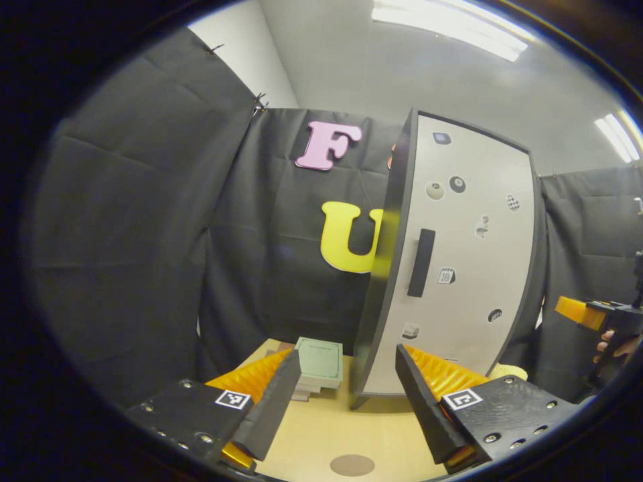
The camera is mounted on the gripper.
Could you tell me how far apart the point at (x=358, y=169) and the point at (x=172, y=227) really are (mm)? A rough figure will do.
Around 926 millimetres.
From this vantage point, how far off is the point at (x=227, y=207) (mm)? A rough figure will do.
Around 985 millimetres.
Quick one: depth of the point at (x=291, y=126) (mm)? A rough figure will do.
Around 1060 millimetres.
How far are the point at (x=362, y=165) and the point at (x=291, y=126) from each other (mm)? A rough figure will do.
Around 498 millimetres.
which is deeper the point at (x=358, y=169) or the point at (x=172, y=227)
The point at (x=358, y=169).
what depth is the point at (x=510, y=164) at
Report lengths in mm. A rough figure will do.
Around 393 millimetres.
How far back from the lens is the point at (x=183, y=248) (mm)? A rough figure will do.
Around 797 millimetres.
